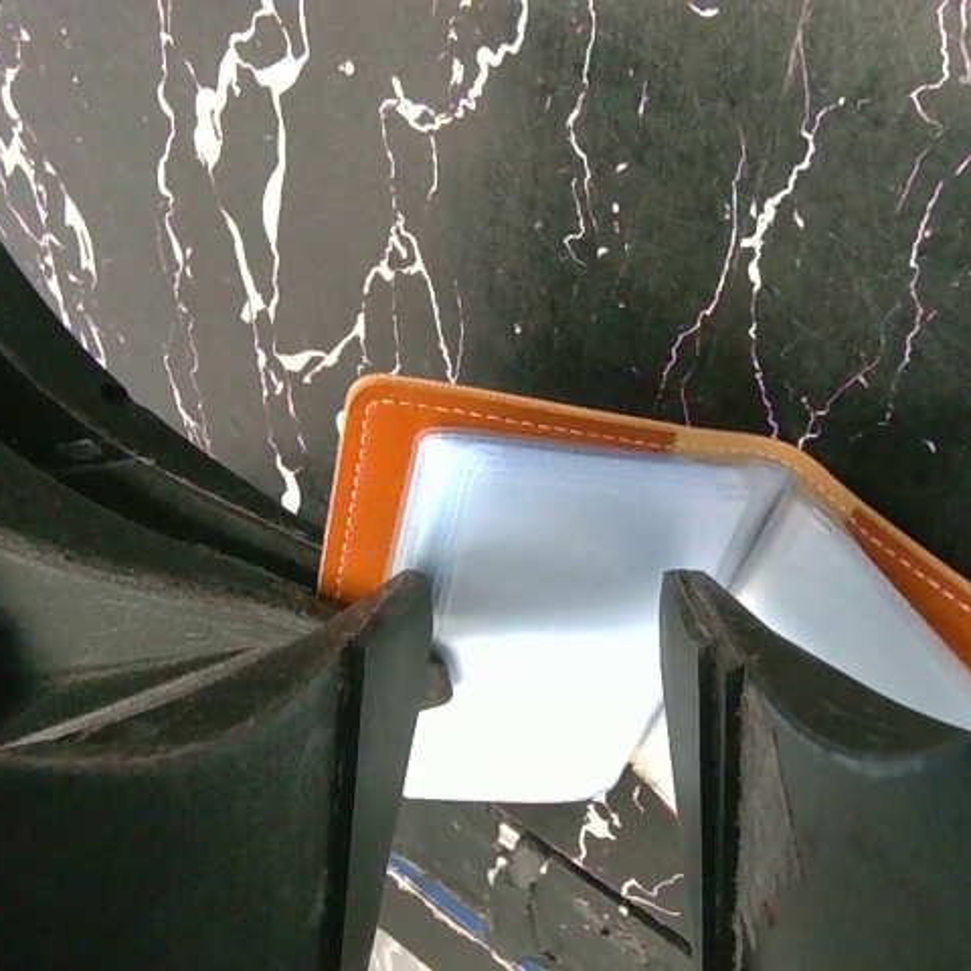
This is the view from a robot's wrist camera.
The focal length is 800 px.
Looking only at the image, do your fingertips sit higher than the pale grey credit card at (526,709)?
Yes

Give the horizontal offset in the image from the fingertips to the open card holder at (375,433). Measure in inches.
Left 1.1 inches

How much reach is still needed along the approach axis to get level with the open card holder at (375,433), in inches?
About 0.5 inches

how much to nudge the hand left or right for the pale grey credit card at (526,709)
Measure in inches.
Left 0.2 inches

